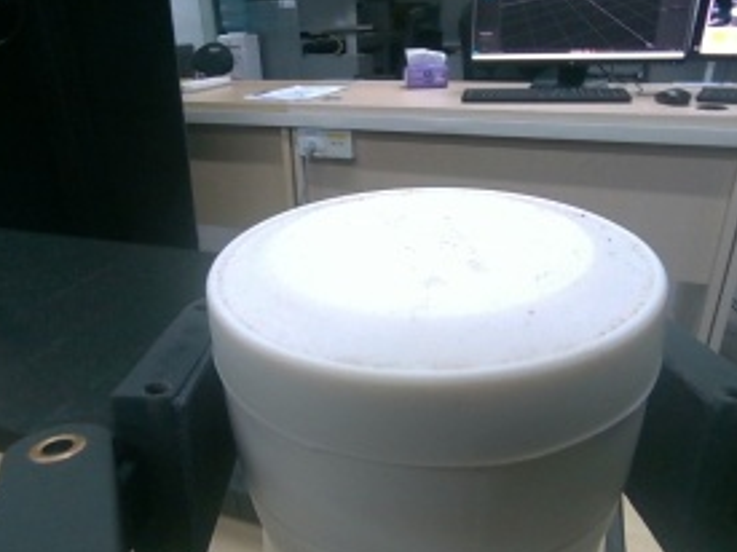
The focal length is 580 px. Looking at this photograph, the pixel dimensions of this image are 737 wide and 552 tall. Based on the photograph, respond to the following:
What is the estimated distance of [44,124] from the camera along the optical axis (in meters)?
1.426

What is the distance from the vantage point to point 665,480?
0.249 ft

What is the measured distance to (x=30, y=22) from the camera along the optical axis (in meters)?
1.321

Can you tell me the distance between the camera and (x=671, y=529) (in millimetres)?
75

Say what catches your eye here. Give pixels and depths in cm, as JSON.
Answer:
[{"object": "desk", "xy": [598, 121], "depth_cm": 128.7}]

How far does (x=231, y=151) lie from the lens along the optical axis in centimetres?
169.0

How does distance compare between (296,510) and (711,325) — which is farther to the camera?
(711,325)

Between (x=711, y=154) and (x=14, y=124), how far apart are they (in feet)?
5.182

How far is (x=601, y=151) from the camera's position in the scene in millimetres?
1318

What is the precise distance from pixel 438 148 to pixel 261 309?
1432 millimetres

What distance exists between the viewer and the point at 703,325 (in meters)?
1.410

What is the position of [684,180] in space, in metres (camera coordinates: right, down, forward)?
(0.692, -0.208, 1.284)

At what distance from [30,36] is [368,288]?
5.217 feet

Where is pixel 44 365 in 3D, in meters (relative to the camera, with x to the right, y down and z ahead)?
(-0.152, 0.042, 0.269)

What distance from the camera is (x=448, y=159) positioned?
145.0cm

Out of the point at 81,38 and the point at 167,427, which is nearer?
the point at 167,427
